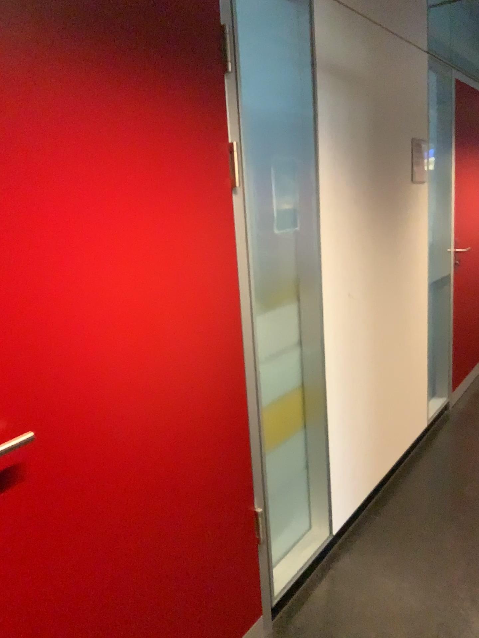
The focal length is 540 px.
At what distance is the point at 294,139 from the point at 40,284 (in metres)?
1.25

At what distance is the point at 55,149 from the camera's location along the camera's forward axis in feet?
3.48

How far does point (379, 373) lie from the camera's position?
2559mm

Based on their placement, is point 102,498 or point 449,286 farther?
point 449,286

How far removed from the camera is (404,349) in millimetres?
2846

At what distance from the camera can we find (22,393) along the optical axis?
3.41 ft

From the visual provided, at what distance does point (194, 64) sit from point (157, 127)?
0.23m

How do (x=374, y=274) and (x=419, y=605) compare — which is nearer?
(x=419, y=605)

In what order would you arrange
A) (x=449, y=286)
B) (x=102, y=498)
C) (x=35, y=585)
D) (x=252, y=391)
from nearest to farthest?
(x=35, y=585), (x=102, y=498), (x=252, y=391), (x=449, y=286)

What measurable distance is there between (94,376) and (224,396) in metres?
0.49

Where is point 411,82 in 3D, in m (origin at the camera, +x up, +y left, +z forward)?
(1.15, -0.87, 2.68)

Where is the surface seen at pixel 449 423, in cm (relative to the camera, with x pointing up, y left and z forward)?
(-72, -135, 343)

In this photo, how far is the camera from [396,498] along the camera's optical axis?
261cm

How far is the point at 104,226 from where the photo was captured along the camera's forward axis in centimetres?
118

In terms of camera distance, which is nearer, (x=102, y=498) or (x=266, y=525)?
(x=102, y=498)

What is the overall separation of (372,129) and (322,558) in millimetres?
1820

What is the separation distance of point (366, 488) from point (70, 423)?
1.79 metres

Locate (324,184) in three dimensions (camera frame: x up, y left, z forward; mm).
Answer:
(473, -319, 1987)

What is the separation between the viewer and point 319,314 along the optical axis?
2.03 m

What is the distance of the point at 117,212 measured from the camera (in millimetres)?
1201

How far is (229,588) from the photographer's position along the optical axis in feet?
5.43

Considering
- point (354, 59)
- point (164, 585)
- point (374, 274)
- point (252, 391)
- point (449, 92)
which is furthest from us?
point (449, 92)

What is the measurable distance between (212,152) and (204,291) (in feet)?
1.25
